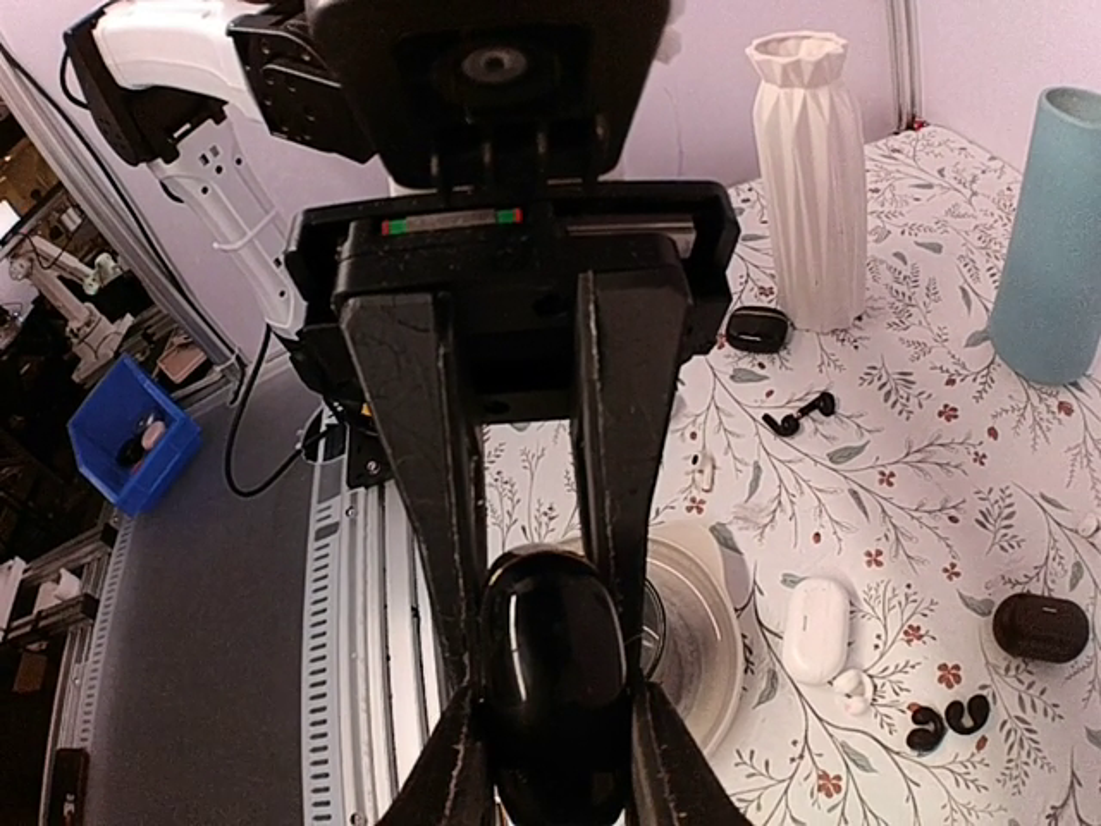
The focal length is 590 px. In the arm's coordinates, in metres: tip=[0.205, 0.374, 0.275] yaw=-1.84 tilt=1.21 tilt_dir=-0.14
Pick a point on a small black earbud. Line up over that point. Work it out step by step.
Small black earbud: pixel (976, 706)
Where the gripper would land: (560, 709)
Error right in the picture ≈ 0.161 m
Error up in the picture ≈ 0.014 m
Picture right, in the arm's axes = (cos(yaw), sin(yaw)) = (cos(-1.84), sin(-1.84)) = (-0.266, -0.964)
Picture up, in the arm's axes = (-sin(yaw), cos(yaw)) = (0.964, -0.266)
Move = error right × picture right + error up × picture up = 0.161 × (-0.266, -0.964) + 0.014 × (0.964, -0.266) = (-0.029, -0.159) m
Goal = tip + move = (0.205, 0.374) + (-0.029, -0.159) = (0.176, 0.215) m
Length of the move = √((-0.029)² + (-0.159)²) = 0.162 m
Lined up before moving (within 0.02 m)? 0.162 ≥ 0.02, so no
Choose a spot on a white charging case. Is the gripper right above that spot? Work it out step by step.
White charging case: pixel (816, 628)
Where the gripper would land: (560, 709)
Error right in the picture ≈ 0.074 m
Error up in the picture ≈ 0.084 m
Picture right, in the arm's axes = (cos(yaw), sin(yaw)) = (cos(-1.84), sin(-1.84)) = (-0.266, -0.964)
Picture up, in the arm's axes = (-sin(yaw), cos(yaw)) = (0.964, -0.266)
Move = error right × picture right + error up × picture up = 0.074 × (-0.266, -0.964) + 0.084 × (0.964, -0.266) = (0.061, -0.094) m
Goal = tip + move = (0.205, 0.374) + (0.061, -0.094) = (0.266, 0.280) m
Length of the move = √(0.061² + (-0.094)²) = 0.112 m
Lined up (within 0.02 m)? 0.112 ≥ 0.02, so no
